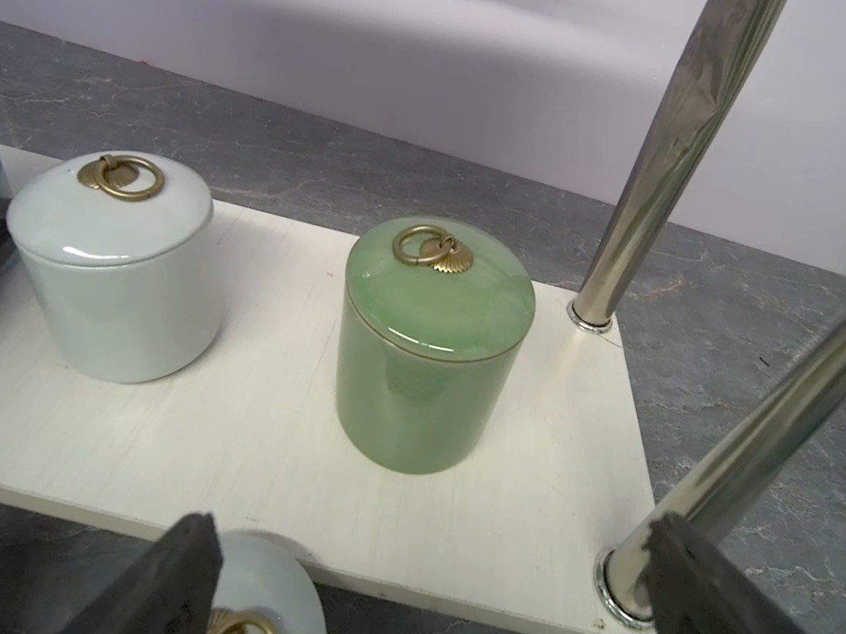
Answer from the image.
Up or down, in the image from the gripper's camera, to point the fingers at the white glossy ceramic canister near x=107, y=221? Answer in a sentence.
From the wrist cam's viewpoint, getting the tool on the white glossy ceramic canister near x=107, y=221 means going up.

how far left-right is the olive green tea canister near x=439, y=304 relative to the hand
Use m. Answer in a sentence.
Measured left/right from the fingertips, the olive green tea canister near x=439, y=304 sits 0.004 meters to the right.

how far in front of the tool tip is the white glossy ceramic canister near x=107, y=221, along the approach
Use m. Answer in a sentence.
Depth-wise, along the approach, the white glossy ceramic canister near x=107, y=221 lies in front of the fingers by 0.120 meters.

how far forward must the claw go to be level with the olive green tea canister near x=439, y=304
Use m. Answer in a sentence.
The fingertips would draw level with the olive green tea canister near x=439, y=304 after a forward move of 0.102 meters.

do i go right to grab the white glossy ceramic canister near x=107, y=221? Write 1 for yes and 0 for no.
0

